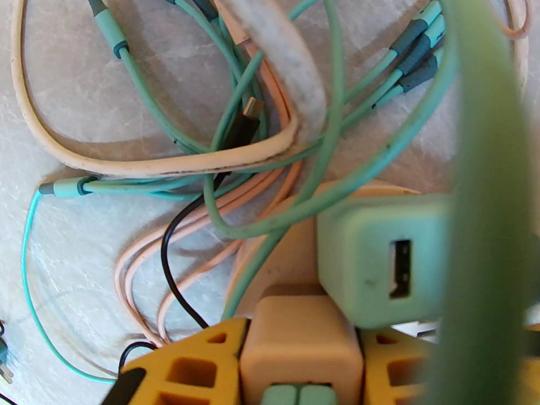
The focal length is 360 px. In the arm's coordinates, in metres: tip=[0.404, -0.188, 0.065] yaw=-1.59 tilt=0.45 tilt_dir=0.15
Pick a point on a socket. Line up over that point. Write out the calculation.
Socket: at (293, 267)
Spot straight below the gripper: (273, 318)
Gap right in the image ≈ 0.005 m
Gap up in the image ≈ 0.011 m
Image right, in the arm's axes = (cos(yaw), sin(yaw)) = (cos(-1.59), sin(-1.59)) = (-0.019, -1.000)
Image up, in the arm's axes = (-sin(yaw), cos(yaw)) = (1.000, -0.019)
Move = gap right * image right + gap up * image up = 0.005 * (-0.019, -1.000) + 0.011 * (1.000, -0.019) = (0.011, -0.005) m
New position = tip + move = (0.404, -0.188) + (0.011, -0.005) = (0.415, -0.193) m
Distance to move = sqrt(0.011^2 + (-0.005)^2) = 0.012 m
Lined up already (within 0.02 m)? 0.012 < 0.02, so yes
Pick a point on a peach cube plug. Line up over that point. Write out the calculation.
Peach cube plug: at (300, 346)
Spot straight below the gripper: (273, 318)
Gap right in the image ≈ 0.007 m
Gap up in the image ≈ 0.008 m, after correcting for the viewing angle (in raw pixels, the point is below the landing spot)
Image right, in the arm's axes = (cos(yaw), sin(yaw)) = (cos(-1.59), sin(-1.59)) = (-0.019, -1.000)
Image up, in the arm's axes = (-sin(yaw), cos(yaw)) = (1.000, -0.019)
Move = gap right * image right + gap up * image up = 0.007 * (-0.019, -1.000) + 0.008 * (1.000, -0.019) = (0.008, -0.007) m
New position = tip + move = (0.404, -0.188) + (0.008, -0.007) = (0.412, -0.195) m
Distance to move = sqrt(0.008^2 + (-0.007)^2) = 0.011 m
Lined up already (within 0.02 m)? 0.011 < 0.02, so yes
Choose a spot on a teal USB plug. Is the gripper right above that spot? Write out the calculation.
Teal USB plug: at (378, 262)
Spot straight below the gripper: (273, 318)
Gap right in the image ≈ 0.023 m
Gap up in the image ≈ 0.025 m
Image right, in the arm's axes = (cos(yaw), sin(yaw)) = (cos(-1.59), sin(-1.59)) = (-0.019, -1.000)
Image up, in the arm's axes = (-sin(yaw), cos(yaw)) = (1.000, -0.019)
Move = gap right * image right + gap up * image up = 0.023 * (-0.019, -1.000) + 0.025 * (1.000, -0.019) = (0.025, -0.023) m
New position = tip + move = (0.404, -0.188) + (0.025, -0.023) = (0.429, -0.211) m
Distance to move = sqrt(0.025^2 + (-0.023)^2) = 0.034 m
Lined up (within 0.02 m)? 0.034 >= 0.02, so no
